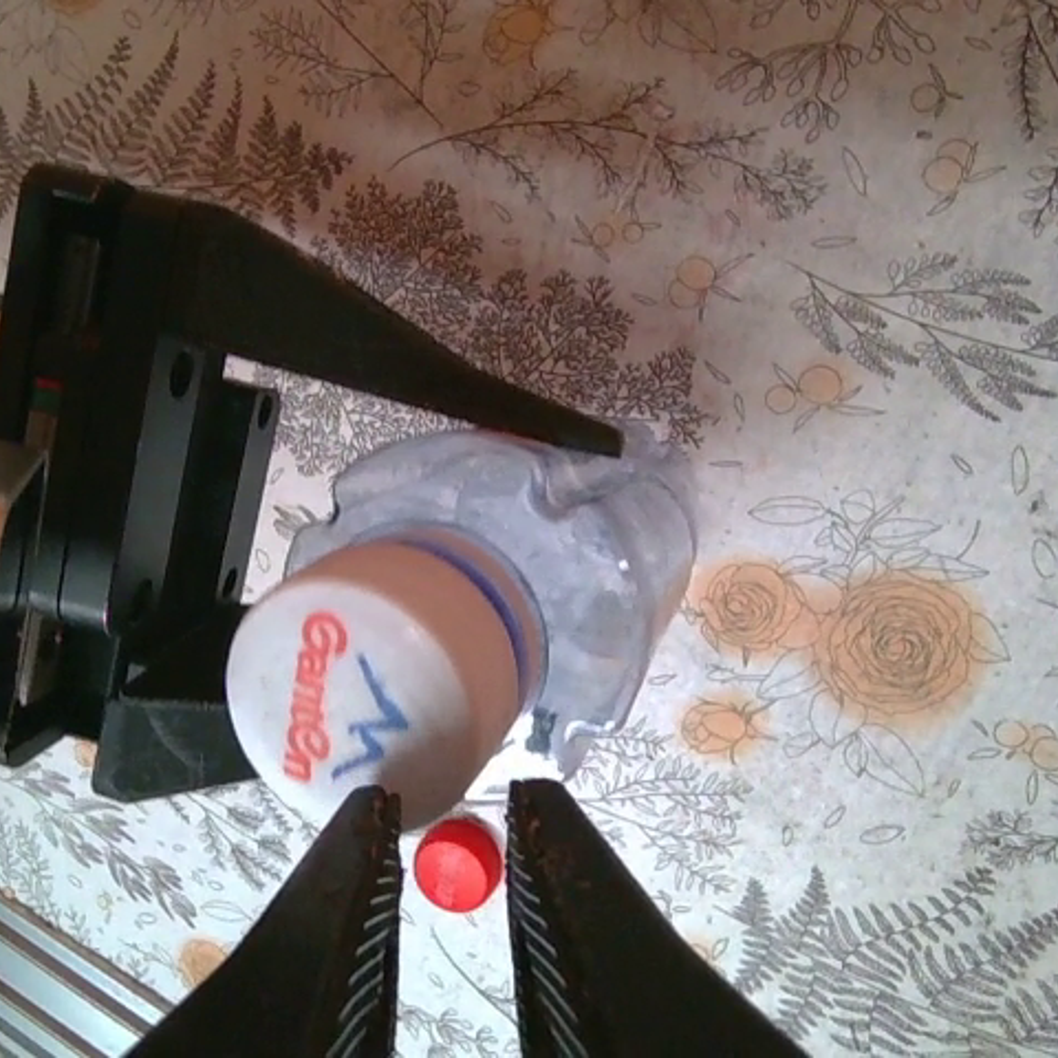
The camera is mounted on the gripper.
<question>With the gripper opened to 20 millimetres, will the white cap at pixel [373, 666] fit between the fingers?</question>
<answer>No</answer>
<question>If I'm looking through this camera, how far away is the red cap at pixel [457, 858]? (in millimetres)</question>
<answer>Close to 295 millimetres.</answer>
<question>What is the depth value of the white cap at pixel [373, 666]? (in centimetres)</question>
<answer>Around 10.3 centimetres.</answer>
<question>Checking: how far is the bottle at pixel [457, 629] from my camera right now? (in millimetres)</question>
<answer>104 millimetres or so.</answer>
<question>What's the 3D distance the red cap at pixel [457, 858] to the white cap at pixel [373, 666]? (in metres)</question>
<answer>Roughly 0.214 metres in a straight line.</answer>
